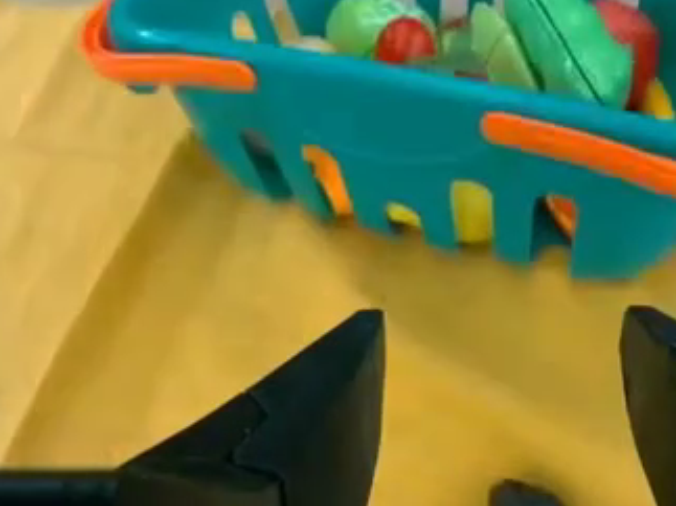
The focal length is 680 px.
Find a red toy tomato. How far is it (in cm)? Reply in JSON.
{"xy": [404, 44], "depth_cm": 27.7}
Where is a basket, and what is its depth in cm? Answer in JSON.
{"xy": [417, 132], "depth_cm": 19.2}
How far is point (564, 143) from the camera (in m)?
0.172
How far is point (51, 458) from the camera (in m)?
0.225
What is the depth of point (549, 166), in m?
0.192
